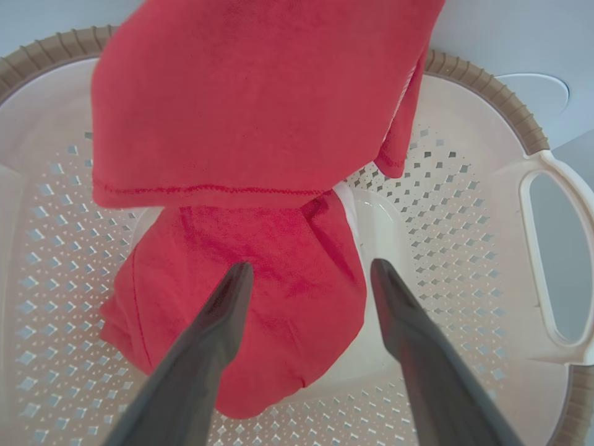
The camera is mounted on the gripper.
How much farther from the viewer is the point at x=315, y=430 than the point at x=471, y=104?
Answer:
Around 5.0 centimeters deeper.
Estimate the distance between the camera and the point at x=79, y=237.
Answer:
Close to 18.4 centimeters.
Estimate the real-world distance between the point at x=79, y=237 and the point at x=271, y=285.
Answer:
~11.7 centimeters
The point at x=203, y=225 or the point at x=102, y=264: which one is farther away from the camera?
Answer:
The point at x=102, y=264, I'd say.
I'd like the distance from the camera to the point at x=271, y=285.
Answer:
The point at x=271, y=285 sits about 17.3 centimeters away.
